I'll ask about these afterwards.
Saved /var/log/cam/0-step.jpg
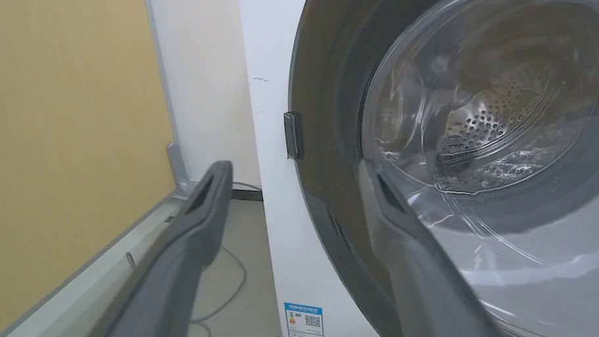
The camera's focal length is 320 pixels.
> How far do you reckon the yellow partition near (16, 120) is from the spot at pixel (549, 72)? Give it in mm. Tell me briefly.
The distance is about 912 millimetres.
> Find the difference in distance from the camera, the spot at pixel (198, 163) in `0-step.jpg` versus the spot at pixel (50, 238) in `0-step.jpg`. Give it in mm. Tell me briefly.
Close to 436 millimetres.
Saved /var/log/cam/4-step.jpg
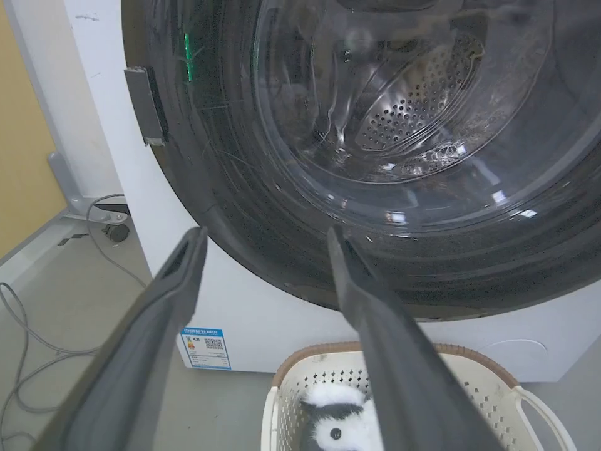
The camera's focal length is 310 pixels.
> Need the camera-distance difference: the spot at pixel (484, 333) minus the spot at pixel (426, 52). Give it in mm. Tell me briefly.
149 millimetres farther.
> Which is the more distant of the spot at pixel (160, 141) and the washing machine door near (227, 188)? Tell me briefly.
My answer is the washing machine door near (227, 188).
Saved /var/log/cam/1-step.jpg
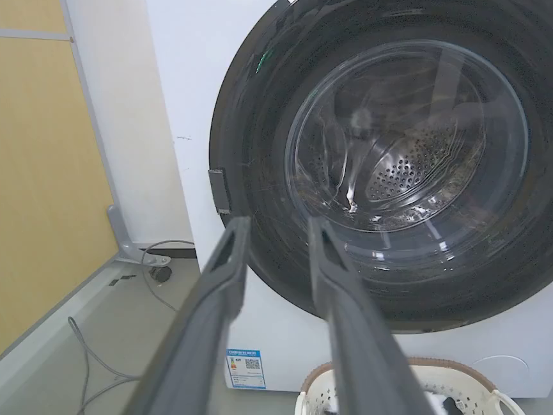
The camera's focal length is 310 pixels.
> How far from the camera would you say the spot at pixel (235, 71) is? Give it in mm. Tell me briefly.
About 363 millimetres.
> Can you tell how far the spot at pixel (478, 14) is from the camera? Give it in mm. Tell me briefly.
The camera is 300 millimetres from the spot at pixel (478, 14).
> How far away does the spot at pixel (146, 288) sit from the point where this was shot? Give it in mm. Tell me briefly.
1060 millimetres or so.
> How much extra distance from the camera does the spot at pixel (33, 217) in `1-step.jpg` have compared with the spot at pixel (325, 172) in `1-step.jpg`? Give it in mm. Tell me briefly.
349 millimetres.
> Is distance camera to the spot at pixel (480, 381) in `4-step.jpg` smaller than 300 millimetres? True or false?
False.
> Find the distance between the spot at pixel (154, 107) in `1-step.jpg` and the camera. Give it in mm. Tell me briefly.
About 976 millimetres from the camera.
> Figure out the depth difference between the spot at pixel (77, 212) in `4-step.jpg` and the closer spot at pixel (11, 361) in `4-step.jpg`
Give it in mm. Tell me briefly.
Just about 343 millimetres.
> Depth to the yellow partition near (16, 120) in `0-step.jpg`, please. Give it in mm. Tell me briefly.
Maybe 636 millimetres.
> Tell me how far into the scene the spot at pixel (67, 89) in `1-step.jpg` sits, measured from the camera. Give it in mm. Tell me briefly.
Around 900 millimetres.
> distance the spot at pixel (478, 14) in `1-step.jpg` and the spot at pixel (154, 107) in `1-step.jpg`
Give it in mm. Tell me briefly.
~898 millimetres
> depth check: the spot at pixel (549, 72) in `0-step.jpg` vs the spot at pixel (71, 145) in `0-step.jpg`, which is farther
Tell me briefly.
The farther one is the spot at pixel (71, 145) in `0-step.jpg`.
